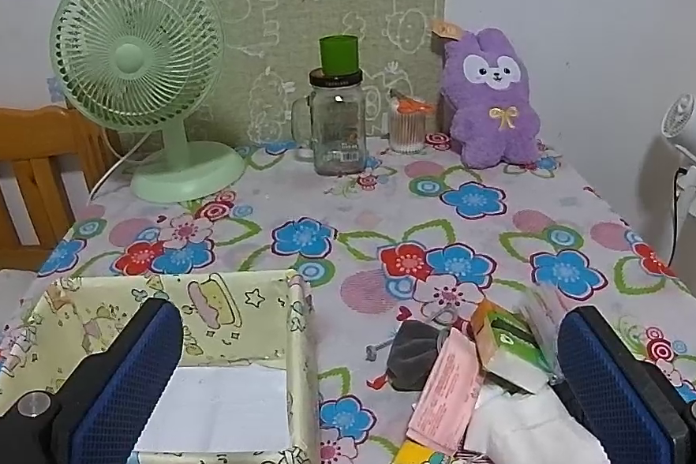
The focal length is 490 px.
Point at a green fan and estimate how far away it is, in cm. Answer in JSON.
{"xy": [137, 61], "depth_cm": 49.2}
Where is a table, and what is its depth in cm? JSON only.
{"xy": [520, 224], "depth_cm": 54.7}
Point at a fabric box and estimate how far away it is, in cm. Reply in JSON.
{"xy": [203, 397], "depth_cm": 32.1}
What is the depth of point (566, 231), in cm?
52.9
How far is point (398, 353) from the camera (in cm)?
34.5
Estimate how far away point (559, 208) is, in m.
0.58
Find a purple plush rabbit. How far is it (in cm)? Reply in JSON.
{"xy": [492, 109], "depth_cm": 67.5}
